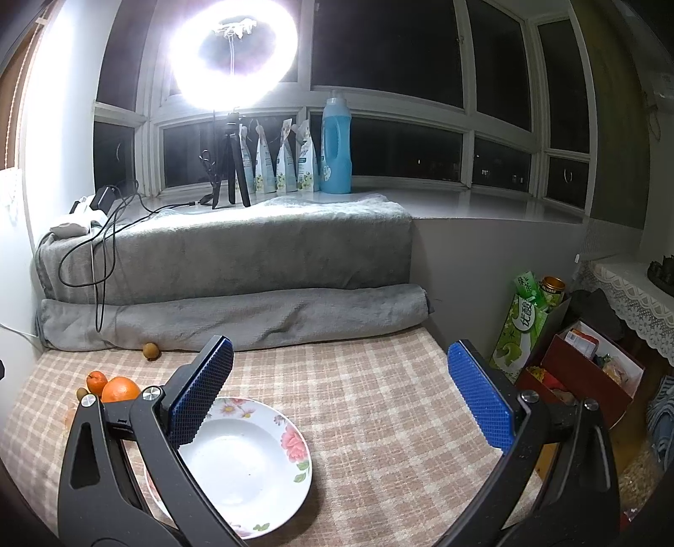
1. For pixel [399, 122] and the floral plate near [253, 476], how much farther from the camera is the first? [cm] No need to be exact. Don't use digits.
Ninety-two centimetres
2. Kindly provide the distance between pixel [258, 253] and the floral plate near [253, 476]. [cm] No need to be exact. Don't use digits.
Thirty-one centimetres
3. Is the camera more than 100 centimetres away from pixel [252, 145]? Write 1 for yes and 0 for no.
0
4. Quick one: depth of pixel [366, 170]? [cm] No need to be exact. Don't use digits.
One hundred sixteen centimetres
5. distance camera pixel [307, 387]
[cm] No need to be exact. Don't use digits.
Thirty-two centimetres
